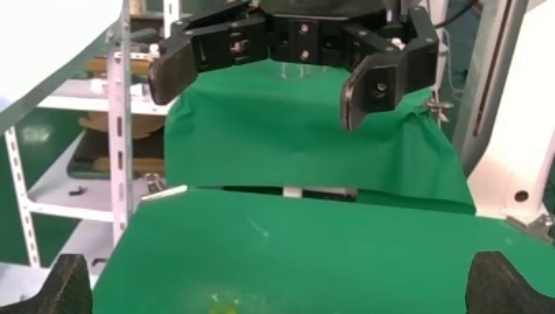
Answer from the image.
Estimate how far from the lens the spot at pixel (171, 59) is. Roughly 0.32 meters
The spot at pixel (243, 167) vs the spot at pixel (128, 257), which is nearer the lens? The spot at pixel (128, 257)
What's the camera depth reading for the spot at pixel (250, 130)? Roughly 1.35 meters
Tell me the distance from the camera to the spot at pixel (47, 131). Roughly 2.83 meters
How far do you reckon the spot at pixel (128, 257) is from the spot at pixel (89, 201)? Roughly 0.97 meters
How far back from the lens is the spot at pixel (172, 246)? Roughly 0.77 meters
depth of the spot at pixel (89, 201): Roughly 1.65 meters
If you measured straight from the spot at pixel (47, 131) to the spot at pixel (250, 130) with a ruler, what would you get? Roughly 1.82 meters
